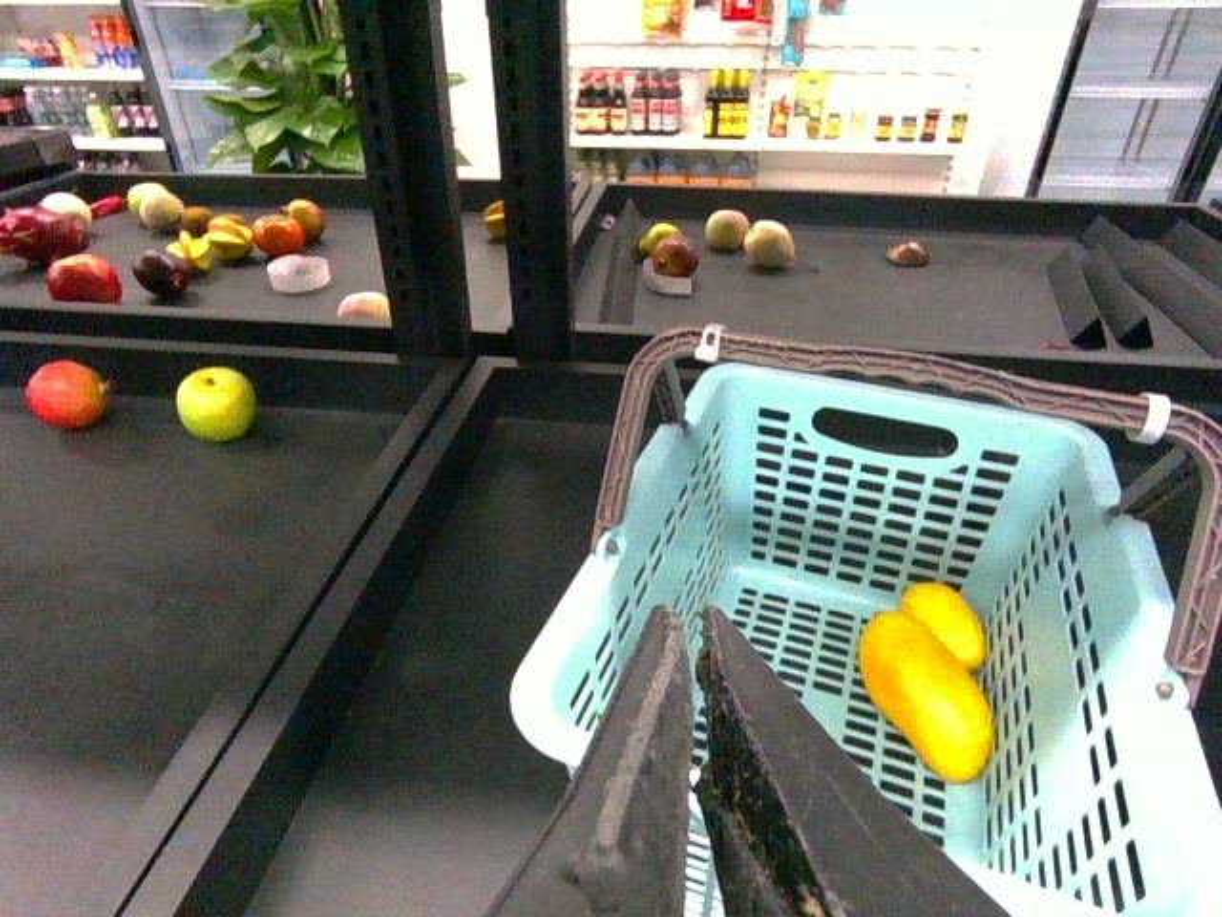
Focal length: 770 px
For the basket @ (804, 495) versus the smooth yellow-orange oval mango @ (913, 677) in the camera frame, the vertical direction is up.
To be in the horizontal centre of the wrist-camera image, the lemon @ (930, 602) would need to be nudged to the left.
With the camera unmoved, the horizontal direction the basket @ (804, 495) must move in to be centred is left.
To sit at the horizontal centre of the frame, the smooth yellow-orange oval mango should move left.
